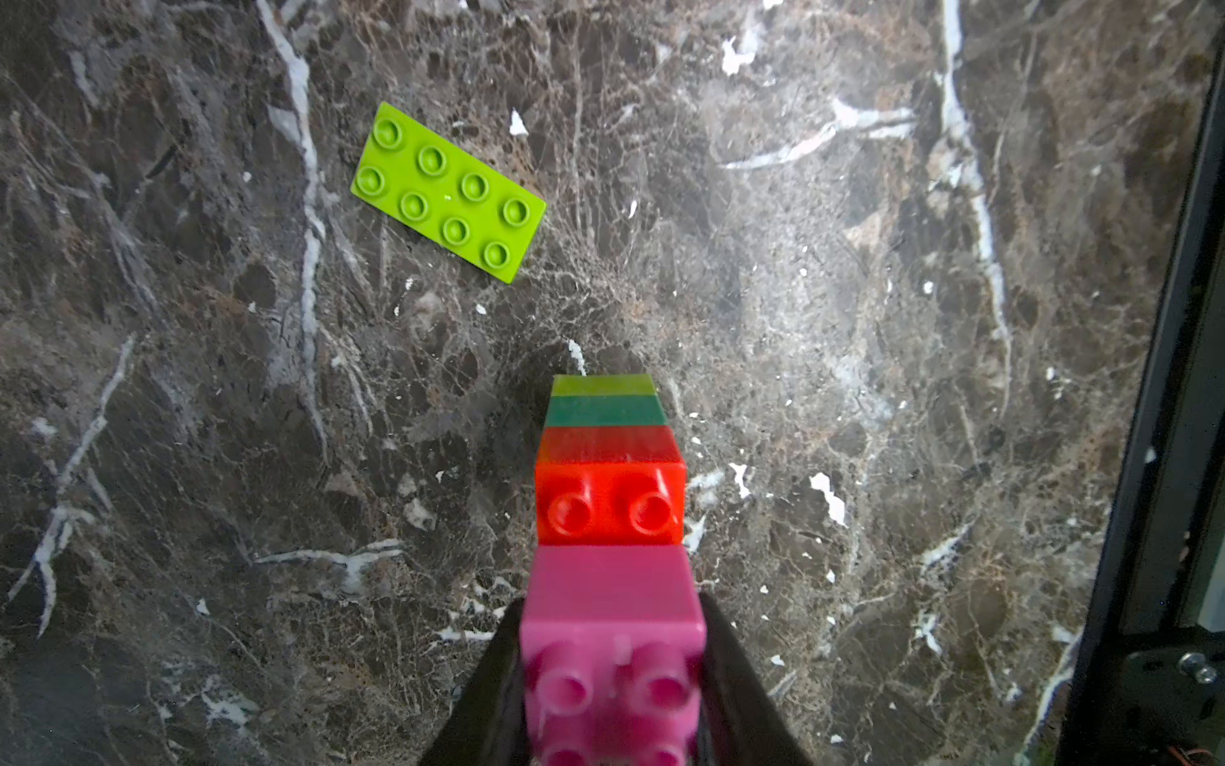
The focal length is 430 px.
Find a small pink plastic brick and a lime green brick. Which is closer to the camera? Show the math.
Small pink plastic brick: at (614, 626), depth: about 7.3 cm
Lime green brick: at (418, 177), depth: about 15.3 cm
Compare the depths: 7.3 < 15.3
Answer: small pink plastic brick
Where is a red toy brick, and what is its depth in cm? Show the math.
Position in the image: (610, 472)
Endpoints: (536, 485), (684, 485)
Size in the image = 684 - 536 = 148 px
Actual size: about 3.1 cm
Depth = focal length * actual size / size in the image = 430 * 3.1 / 148 = 9.0 cm
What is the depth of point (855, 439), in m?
0.195
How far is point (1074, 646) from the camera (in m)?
0.232
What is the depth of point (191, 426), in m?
0.187
